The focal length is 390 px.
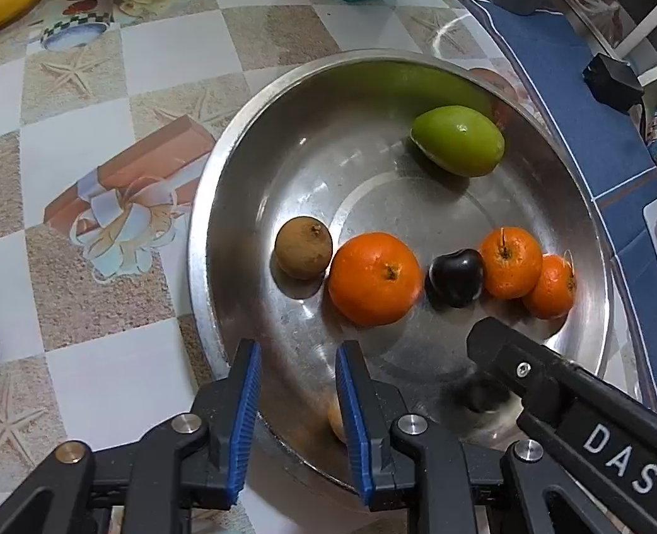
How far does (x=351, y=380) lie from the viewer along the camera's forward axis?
0.099 m

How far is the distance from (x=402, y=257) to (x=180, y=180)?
0.359ft

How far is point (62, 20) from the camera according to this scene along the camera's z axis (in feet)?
0.575

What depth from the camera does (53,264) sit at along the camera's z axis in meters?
0.147

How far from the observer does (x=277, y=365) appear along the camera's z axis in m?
0.159

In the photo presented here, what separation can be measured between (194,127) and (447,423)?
0.199 metres

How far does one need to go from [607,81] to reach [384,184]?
30.5 cm

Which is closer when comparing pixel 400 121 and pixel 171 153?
pixel 171 153

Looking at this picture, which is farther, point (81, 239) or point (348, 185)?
point (348, 185)

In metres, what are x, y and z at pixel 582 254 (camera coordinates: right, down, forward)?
(0.161, -0.006, 0.207)

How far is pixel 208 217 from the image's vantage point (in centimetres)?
14.1

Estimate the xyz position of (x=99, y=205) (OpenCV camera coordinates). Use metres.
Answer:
(-0.108, -0.029, 0.159)

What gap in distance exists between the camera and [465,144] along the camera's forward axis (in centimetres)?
19.1

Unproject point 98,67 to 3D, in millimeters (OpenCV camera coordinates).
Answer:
(-133, -116, 174)

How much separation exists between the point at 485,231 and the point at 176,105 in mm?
187

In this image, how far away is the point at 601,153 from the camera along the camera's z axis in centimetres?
27.9

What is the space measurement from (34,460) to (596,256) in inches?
12.67

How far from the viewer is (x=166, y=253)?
164 mm

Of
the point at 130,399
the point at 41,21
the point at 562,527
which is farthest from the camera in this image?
the point at 41,21

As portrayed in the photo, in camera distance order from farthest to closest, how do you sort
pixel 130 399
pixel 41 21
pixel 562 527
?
pixel 41 21 → pixel 130 399 → pixel 562 527

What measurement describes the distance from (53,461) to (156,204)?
135 millimetres

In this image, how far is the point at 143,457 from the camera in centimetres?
6.1

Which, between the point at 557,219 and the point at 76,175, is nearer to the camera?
the point at 76,175
